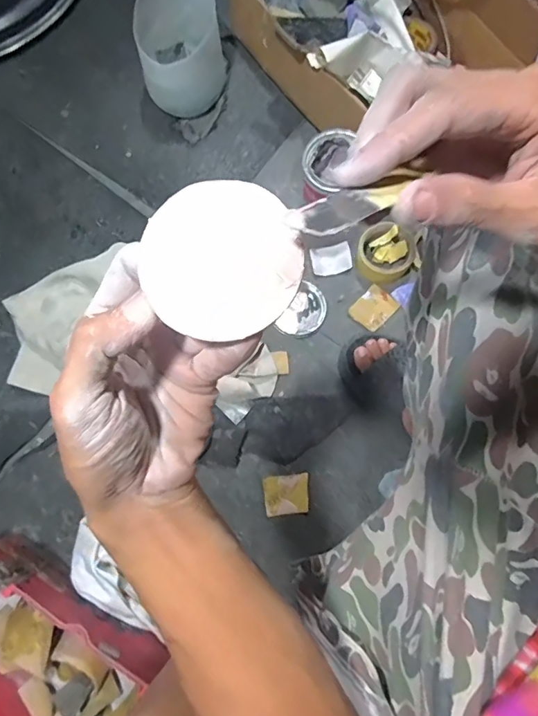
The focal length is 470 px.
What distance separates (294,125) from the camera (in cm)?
88.0

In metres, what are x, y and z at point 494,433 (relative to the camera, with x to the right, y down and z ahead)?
(0.148, 0.049, 0.312)

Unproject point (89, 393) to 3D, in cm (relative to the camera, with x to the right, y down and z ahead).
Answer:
(-7.3, 1.4, 18.9)

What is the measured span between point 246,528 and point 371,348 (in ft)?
1.121

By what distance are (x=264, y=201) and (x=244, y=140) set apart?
2.480 feet

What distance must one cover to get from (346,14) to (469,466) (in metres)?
0.826

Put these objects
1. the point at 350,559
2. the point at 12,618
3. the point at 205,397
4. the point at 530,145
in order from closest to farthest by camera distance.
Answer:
the point at 530,145, the point at 205,397, the point at 350,559, the point at 12,618

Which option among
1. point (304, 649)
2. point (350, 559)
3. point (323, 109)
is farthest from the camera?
point (323, 109)

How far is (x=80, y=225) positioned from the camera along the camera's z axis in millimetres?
823

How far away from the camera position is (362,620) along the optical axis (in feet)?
1.334

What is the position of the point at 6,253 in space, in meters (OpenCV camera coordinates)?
(-0.473, -0.189, 0.823)

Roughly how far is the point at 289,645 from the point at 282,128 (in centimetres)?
83.3

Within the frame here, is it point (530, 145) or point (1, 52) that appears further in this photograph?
point (1, 52)

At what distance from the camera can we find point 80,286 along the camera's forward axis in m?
0.746

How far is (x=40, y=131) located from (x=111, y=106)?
0.144 meters

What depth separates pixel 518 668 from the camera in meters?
0.310

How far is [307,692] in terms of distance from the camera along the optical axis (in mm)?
286

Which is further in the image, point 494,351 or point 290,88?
point 290,88

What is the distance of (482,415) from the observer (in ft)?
1.041

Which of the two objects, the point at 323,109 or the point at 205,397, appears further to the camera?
the point at 323,109

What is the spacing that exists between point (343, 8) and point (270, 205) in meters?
0.835

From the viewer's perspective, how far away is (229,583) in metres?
0.268

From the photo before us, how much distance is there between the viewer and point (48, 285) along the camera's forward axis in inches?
30.14
